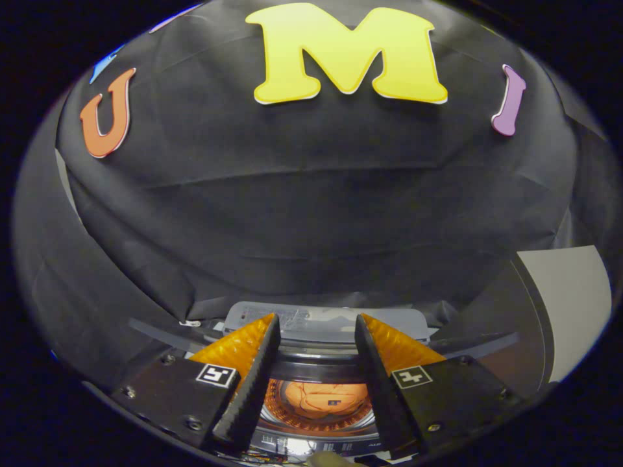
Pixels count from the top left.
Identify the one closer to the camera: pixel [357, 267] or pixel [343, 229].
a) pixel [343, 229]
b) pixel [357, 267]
a)
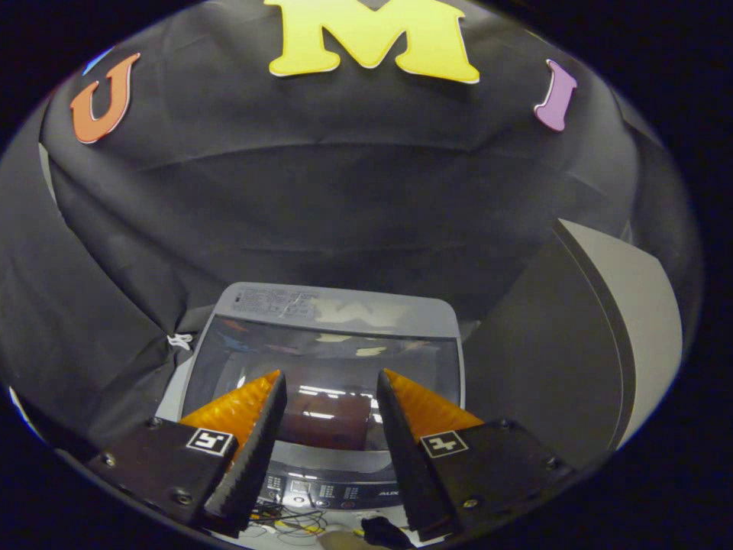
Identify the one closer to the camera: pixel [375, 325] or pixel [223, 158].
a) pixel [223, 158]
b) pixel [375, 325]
b)
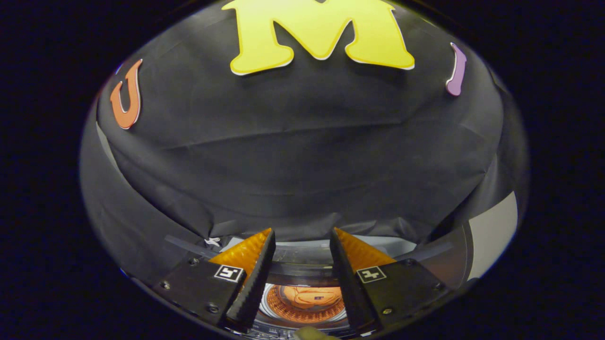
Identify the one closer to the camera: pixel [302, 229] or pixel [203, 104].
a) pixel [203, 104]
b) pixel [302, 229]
a)
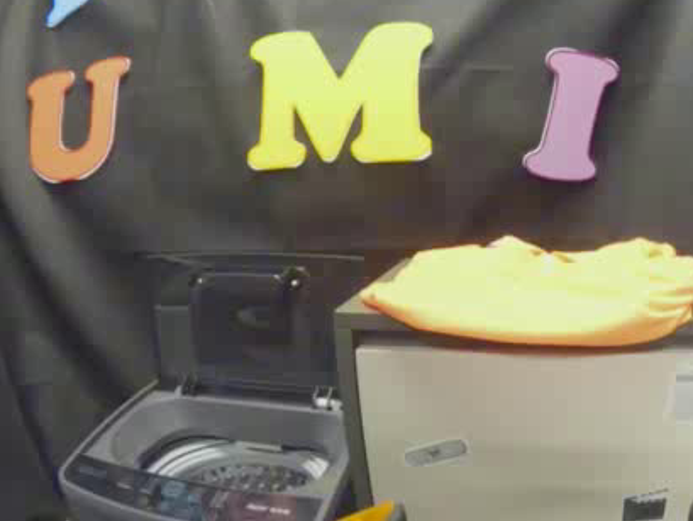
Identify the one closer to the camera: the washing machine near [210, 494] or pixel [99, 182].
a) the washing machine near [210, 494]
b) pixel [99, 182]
a)
